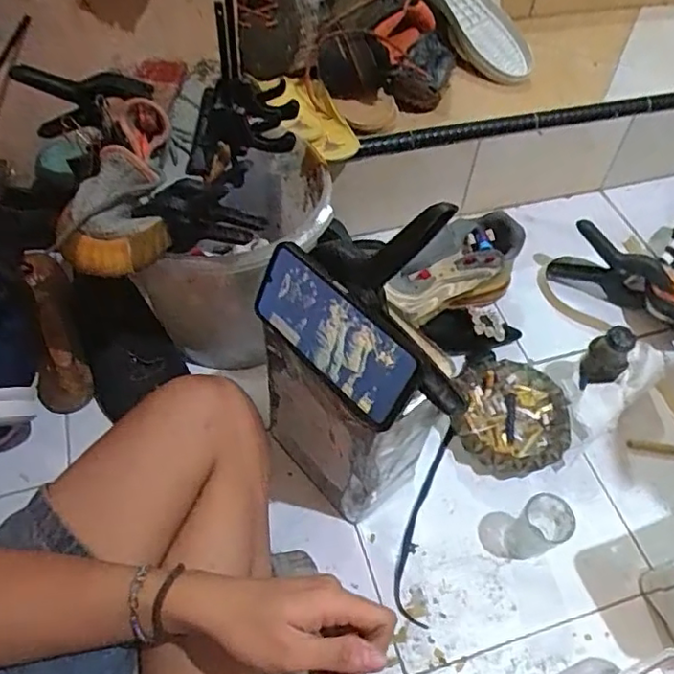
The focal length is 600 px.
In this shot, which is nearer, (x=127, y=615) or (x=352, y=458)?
(x=127, y=615)

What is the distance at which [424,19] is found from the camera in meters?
0.830

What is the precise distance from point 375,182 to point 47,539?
64.2 centimetres

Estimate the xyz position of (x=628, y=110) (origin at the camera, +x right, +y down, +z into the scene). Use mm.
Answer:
(447, -347, 913)

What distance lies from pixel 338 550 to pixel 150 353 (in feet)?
1.072

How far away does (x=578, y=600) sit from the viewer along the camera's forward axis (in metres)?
0.638

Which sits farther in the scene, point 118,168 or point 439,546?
point 439,546

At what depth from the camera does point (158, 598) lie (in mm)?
405

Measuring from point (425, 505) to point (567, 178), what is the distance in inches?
24.12

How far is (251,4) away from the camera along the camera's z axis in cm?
84.1

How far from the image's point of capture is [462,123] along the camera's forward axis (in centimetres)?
85.9

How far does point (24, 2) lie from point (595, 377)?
0.802 meters

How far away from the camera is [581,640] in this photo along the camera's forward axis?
2.016ft

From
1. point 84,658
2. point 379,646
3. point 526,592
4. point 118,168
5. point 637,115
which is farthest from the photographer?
point 637,115

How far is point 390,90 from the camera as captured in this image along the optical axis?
2.775 feet

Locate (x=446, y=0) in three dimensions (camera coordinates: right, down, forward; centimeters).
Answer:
(17.6, -54.1, 95.8)

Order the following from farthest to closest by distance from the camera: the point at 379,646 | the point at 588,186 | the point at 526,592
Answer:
the point at 588,186, the point at 526,592, the point at 379,646

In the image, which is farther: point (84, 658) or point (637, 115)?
point (637, 115)

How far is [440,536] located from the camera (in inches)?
26.39

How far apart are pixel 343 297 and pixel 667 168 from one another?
863mm

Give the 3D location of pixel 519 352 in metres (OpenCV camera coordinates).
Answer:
(0.254, 0.022, 0.830)

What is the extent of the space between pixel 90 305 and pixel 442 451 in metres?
0.466

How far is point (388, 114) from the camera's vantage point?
0.827 metres
